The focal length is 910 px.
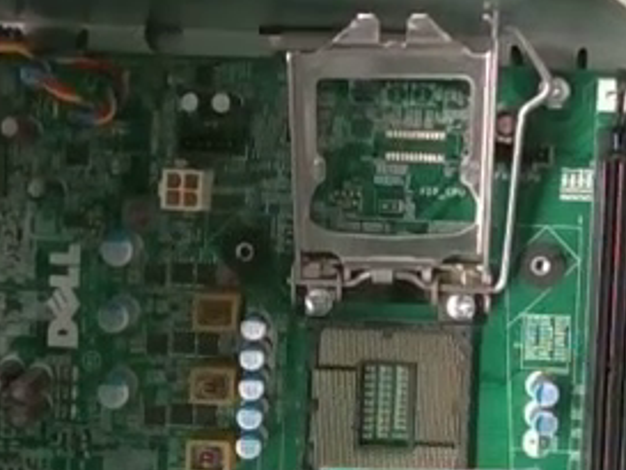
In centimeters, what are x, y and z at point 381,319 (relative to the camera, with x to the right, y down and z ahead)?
(1.7, 2.1, 22.8)

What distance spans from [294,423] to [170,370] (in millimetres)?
34

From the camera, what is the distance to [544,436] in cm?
22.6

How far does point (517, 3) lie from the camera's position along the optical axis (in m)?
0.187

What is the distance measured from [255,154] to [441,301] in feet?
0.194

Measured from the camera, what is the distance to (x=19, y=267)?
0.235 m

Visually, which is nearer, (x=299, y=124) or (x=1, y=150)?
(x=299, y=124)

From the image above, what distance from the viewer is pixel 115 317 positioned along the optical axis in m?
0.225

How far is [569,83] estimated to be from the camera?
0.728ft

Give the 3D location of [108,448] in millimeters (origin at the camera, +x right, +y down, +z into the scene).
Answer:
(-52, 54, 236)

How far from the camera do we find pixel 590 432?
0.726ft

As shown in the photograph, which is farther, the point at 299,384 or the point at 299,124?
the point at 299,384

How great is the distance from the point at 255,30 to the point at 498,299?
9.3 centimetres

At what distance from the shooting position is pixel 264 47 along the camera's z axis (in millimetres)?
237

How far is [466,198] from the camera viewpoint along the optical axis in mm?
224

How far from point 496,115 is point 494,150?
0.037 ft
